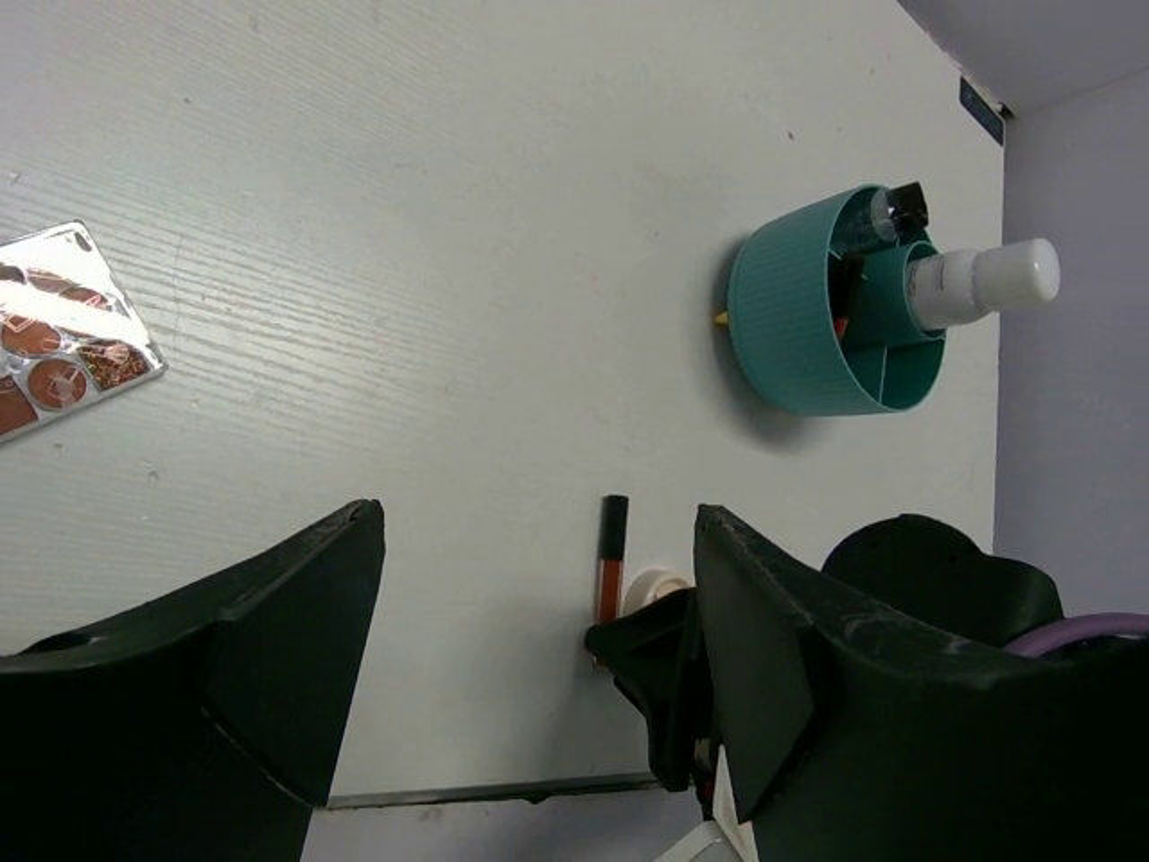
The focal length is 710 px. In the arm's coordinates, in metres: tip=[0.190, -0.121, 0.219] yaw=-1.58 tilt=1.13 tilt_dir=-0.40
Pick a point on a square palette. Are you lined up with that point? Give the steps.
Square palette: pixel (54, 333)
Where the gripper would land if lowered vertically: (257, 512)
Gap right in the image ≈ -0.079 m
Gap up in the image ≈ 0.069 m
Image right, in the arm's axes = (cos(yaw), sin(yaw)) = (cos(-1.58), sin(-1.58)) = (-0.009, -1.000)
Image up, in the arm's axes = (-sin(yaw), cos(yaw)) = (1.000, -0.009)
Move = gap right × image right + gap up × image up = -0.079 × (-0.009, -1.000) + 0.069 × (1.000, -0.009) = (0.070, 0.078) m
Target = tip + move = (0.190, -0.121) + (0.070, 0.078) = (0.260, -0.043) m
Distance to move = √(0.070² + 0.078²) = 0.105 m
Lined up (within 0.02 m)? 0.105 ≥ 0.02, so no
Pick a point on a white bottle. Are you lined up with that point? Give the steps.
White bottle: pixel (979, 279)
Where the gripper would land if lowered vertically: (257, 512)
Gap right in the image ≈ 0.332 m
Gap up in the image ≈ 0.130 m
Image right, in the arm's axes = (cos(yaw), sin(yaw)) = (cos(-1.58), sin(-1.58)) = (-0.009, -1.000)
Image up, in the arm's axes = (-sin(yaw), cos(yaw)) = (1.000, -0.009)
Move = gap right × image right + gap up × image up = 0.332 × (-0.009, -1.000) + 0.130 × (1.000, -0.009) = (0.127, -0.333) m
Target = tip + move = (0.190, -0.121) + (0.127, -0.333) = (0.317, -0.454) m
Distance to move = √(0.127² + (-0.333)²) = 0.356 m
Lined up (within 0.02 m)? 0.356 ≥ 0.02, so no
